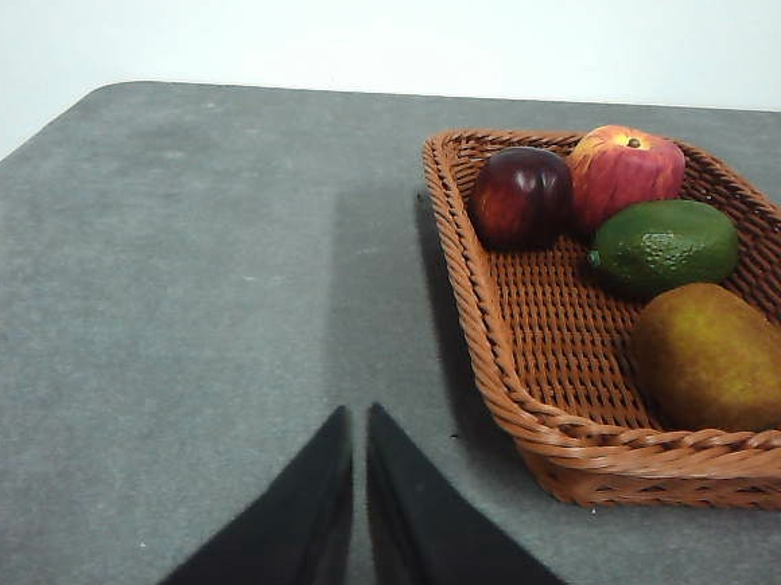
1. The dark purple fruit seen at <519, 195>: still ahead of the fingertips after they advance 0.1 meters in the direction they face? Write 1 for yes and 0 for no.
1
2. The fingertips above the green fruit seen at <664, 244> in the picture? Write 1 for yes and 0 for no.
0
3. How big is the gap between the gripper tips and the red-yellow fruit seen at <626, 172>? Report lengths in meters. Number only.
0.297
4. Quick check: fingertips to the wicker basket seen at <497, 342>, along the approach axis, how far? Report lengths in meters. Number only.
0.102
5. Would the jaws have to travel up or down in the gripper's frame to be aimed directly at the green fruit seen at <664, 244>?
down
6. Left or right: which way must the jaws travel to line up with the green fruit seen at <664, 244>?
right
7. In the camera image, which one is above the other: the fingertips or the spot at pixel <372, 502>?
the fingertips
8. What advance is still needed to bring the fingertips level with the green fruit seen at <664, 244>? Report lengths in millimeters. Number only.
204
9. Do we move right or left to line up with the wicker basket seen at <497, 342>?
right
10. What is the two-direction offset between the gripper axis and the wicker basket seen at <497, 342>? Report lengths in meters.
right by 0.051, down by 0.033
